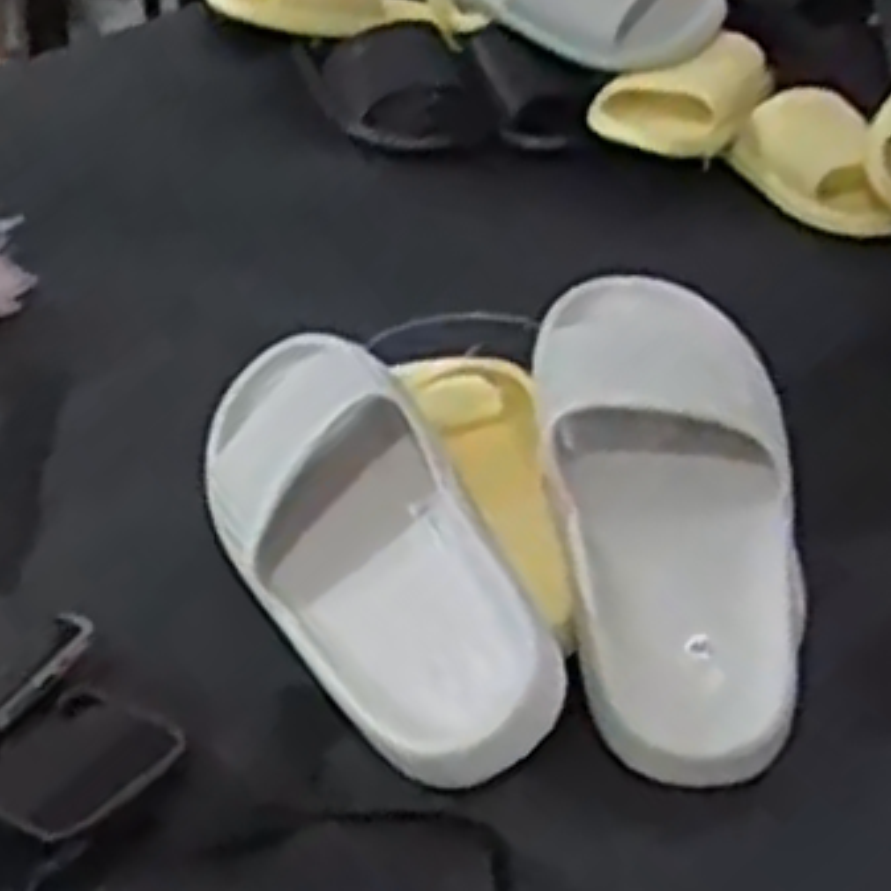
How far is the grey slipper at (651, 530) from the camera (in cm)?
69.7
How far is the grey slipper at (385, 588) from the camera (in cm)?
69.6
